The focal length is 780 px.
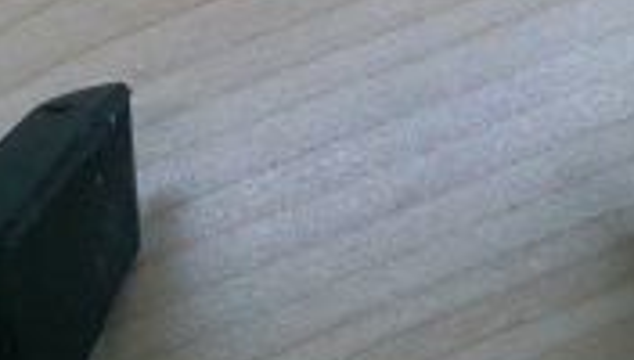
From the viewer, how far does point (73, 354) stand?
7.7 cm

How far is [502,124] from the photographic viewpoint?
0.381 ft

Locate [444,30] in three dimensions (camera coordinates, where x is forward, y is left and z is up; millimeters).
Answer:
(122, -20, 24)

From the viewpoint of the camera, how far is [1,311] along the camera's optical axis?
6.5cm

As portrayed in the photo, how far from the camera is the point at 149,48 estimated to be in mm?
121

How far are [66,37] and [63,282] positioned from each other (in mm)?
60

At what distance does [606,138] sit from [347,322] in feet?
0.154

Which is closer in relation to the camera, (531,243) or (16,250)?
(16,250)

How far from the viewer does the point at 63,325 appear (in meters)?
0.074

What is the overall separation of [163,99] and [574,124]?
2.43 inches

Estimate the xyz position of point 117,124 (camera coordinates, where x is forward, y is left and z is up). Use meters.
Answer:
(0.087, 0.022, 0.006)

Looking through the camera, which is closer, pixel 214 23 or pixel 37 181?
pixel 37 181

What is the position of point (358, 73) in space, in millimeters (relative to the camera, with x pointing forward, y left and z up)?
(119, -6, 16)

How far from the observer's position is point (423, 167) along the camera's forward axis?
0.114m

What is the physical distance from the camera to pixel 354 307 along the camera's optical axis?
0.107 meters

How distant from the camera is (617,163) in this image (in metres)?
0.114

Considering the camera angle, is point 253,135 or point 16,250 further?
point 253,135

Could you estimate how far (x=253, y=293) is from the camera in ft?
0.352

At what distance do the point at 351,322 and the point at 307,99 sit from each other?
3.4 cm
